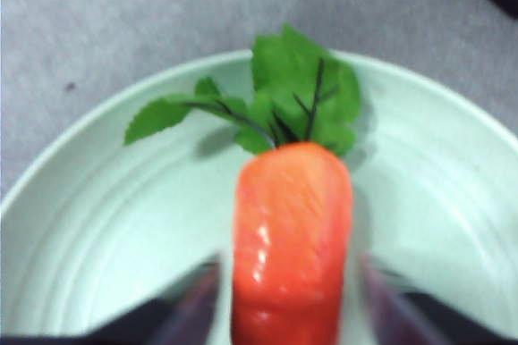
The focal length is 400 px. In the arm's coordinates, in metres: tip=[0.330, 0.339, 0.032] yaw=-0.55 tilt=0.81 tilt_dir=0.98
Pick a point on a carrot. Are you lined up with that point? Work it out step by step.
Carrot: pixel (292, 208)
Going straight down, the gripper lands at: (293, 260)
Error right in the image: about -0.001 m
Error up in the image: about 0.010 m
Image right, in the arm's axes = (cos(yaw), sin(yaw)) = (cos(-0.55), sin(-0.55)) = (0.853, -0.523)
Image up, in the arm's axes = (-sin(yaw), cos(yaw)) = (0.523, 0.853)
Move = error right * image right + error up * image up = -0.001 * (0.853, -0.523) + 0.010 * (0.523, 0.853) = (0.004, 0.009) m
Target = tip + move = (0.330, 0.339) + (0.004, 0.009) = (0.334, 0.348) m
Distance to move = sqrt(0.004^2 + 0.009^2) = 0.010 m
Lined up (within 0.02 m)? 0.010 < 0.02, so yes
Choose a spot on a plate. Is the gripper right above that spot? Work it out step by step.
Plate: pixel (462, 211)
Going straight down, the gripper lands at: (293, 260)
Error right in the image: about 0.064 m
Error up in the image: about 0.023 m
Image right, in the arm's axes = (cos(yaw), sin(yaw)) = (cos(-0.55), sin(-0.55)) = (0.853, -0.523)
Image up, in the arm's axes = (-sin(yaw), cos(yaw)) = (0.523, 0.853)
Move = error right * image right + error up * image up = 0.064 * (0.853, -0.523) + 0.023 * (0.523, 0.853) = (0.067, -0.014) m
Target = tip + move = (0.330, 0.339) + (0.067, -0.014) = (0.397, 0.325) m
Distance to move = sqrt(0.067^2 + (-0.014)^2) = 0.068 m
Lined up (within 0.02 m)? 0.068 >= 0.02, so no
